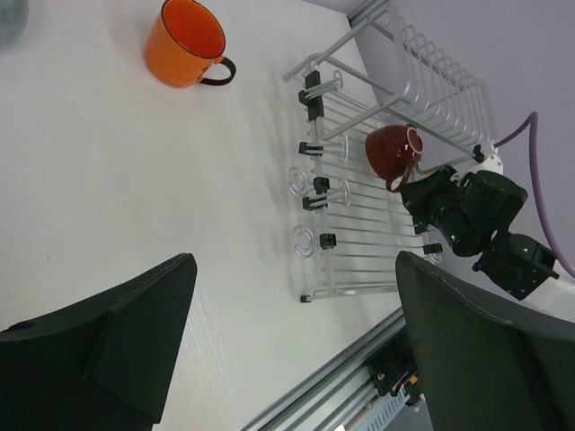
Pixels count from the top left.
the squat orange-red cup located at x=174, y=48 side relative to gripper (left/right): Left
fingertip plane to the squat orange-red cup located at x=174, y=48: 14.2 in
